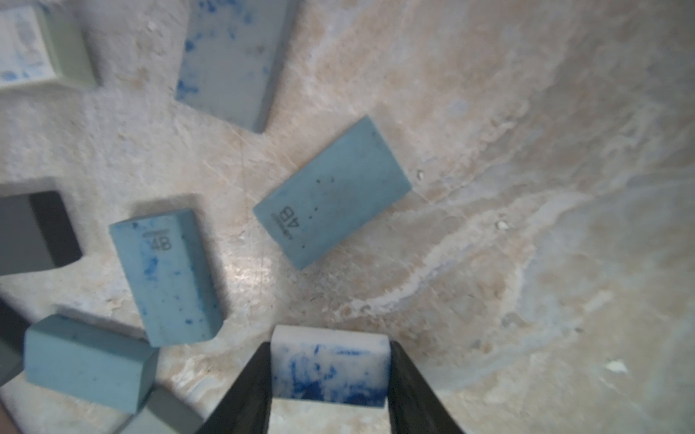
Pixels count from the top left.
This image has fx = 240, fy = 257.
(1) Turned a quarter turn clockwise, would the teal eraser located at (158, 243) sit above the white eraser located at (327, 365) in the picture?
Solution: yes
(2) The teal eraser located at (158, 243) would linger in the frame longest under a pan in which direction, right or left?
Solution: left
